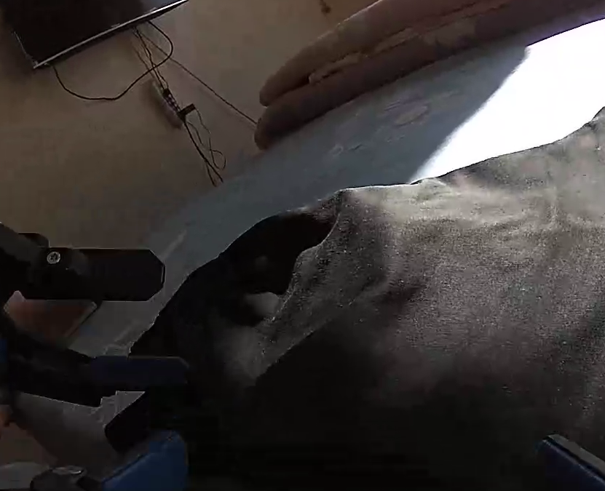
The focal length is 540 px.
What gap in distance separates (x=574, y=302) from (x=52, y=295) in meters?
0.215

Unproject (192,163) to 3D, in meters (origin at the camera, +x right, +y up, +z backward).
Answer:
(-0.413, 0.311, -1.995)

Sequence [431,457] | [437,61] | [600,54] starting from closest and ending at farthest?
[431,457]
[600,54]
[437,61]

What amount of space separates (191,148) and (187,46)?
0.441 metres

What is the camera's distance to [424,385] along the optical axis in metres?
0.194

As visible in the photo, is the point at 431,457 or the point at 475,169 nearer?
the point at 431,457

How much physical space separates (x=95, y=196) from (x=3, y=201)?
1.059 feet

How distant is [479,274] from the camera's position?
0.235 metres

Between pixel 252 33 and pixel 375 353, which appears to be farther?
pixel 252 33

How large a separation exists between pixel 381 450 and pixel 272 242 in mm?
210

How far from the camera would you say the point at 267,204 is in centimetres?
76.0

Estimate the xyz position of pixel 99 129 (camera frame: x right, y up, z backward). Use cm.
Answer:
(-70.8, 41.1, -176.8)

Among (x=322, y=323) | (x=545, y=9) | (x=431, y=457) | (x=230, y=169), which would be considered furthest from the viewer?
(x=230, y=169)

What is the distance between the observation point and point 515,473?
145 mm

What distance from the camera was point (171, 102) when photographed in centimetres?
194.8

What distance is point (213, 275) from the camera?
379mm

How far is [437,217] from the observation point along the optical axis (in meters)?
0.289

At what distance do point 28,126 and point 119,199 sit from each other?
411 millimetres

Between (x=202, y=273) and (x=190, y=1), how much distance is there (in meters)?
2.042

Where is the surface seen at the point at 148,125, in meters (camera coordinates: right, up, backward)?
(-0.563, 0.444, -1.898)

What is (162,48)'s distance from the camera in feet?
6.472

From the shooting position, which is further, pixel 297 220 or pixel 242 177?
pixel 242 177

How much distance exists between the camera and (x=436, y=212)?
298 mm
